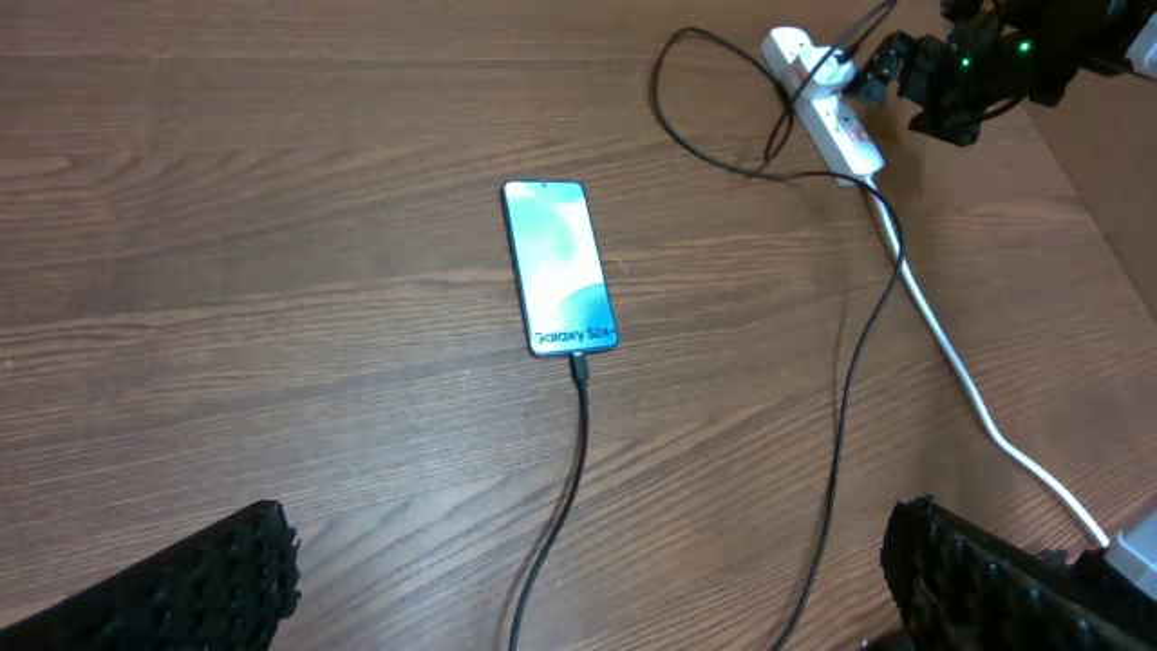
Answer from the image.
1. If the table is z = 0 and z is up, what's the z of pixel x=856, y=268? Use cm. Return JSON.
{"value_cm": 0.0}
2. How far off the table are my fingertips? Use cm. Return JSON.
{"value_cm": 32.6}
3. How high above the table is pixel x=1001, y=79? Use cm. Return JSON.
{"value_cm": 17.0}
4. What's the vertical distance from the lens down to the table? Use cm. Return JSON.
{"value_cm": 42.2}
